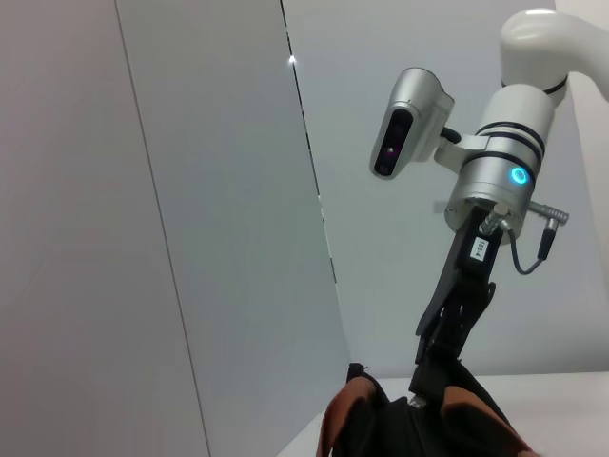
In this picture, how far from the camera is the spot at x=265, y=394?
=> 29.5 in.
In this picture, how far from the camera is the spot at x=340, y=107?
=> 36.4 in.
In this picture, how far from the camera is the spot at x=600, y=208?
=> 34.6 in.
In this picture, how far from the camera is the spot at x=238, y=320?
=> 28.1 in.
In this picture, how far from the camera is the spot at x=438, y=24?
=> 33.2 in.
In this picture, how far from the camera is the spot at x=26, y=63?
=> 18.9 in.
